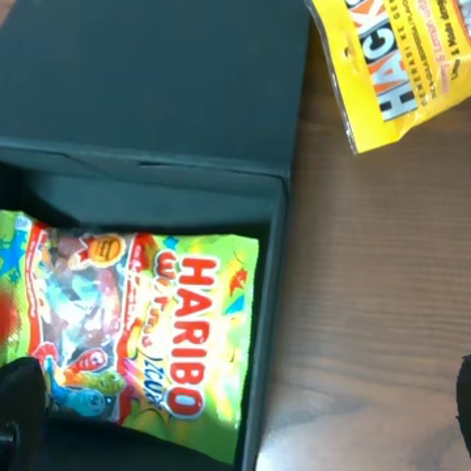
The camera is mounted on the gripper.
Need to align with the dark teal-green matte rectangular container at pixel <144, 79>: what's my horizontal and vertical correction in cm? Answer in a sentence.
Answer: Correction is 5.9 centimeters to the left and 5.1 centimeters up.
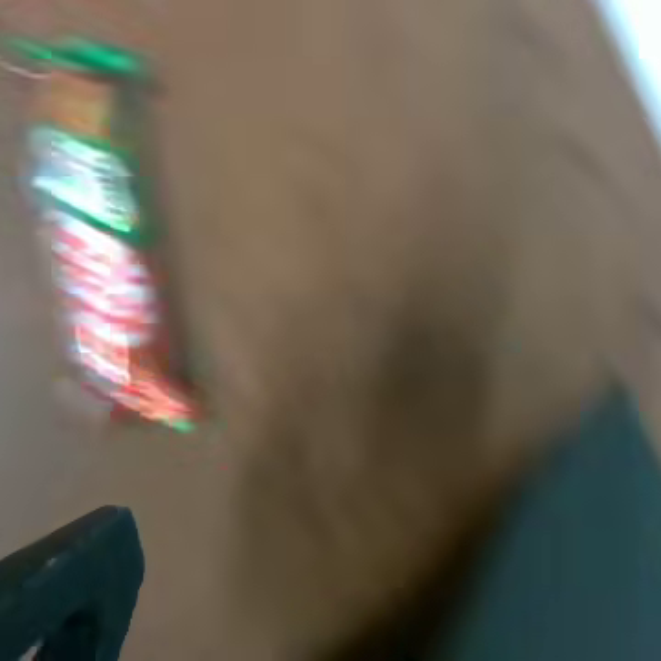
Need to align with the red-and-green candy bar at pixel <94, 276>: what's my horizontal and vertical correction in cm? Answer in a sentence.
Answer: Correction is 10.6 centimeters to the left and 0.1 centimeters up.
